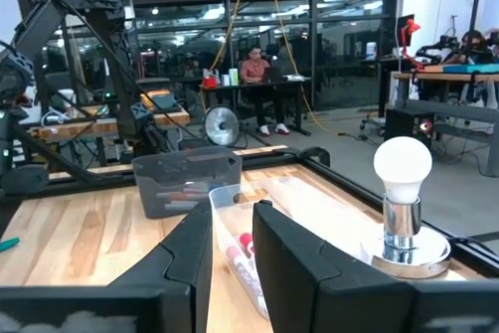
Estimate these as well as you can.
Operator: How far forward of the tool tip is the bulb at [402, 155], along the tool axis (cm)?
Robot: 24.3 centimeters
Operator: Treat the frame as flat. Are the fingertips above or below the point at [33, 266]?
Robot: above
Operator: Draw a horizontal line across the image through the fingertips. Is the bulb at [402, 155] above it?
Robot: yes
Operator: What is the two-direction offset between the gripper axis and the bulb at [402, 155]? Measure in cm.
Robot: 20.6 centimeters to the right, 6.2 centimeters down
